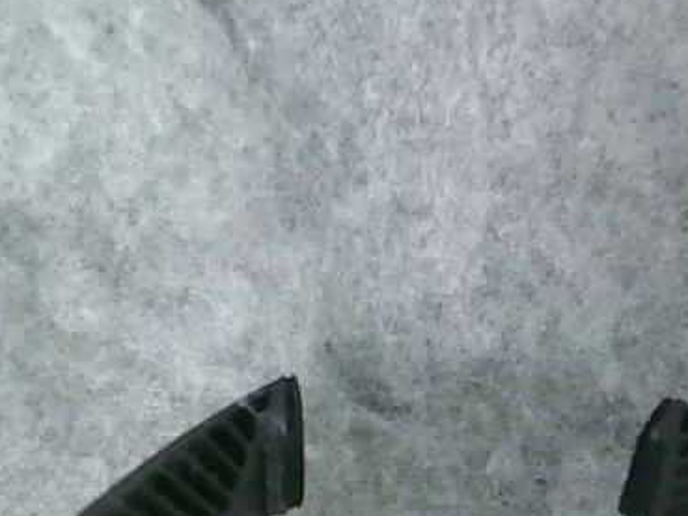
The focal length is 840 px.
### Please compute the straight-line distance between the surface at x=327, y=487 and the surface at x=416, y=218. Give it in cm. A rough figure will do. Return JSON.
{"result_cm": 5}

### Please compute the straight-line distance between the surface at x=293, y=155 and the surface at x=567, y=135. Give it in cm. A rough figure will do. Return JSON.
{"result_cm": 5}

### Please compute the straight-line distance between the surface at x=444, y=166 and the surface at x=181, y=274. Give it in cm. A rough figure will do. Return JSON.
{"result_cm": 5}

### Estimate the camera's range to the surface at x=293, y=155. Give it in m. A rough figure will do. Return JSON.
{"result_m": 0.14}

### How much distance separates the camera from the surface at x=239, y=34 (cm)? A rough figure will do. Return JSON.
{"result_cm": 14}

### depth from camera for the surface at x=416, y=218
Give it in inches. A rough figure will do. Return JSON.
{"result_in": 6}

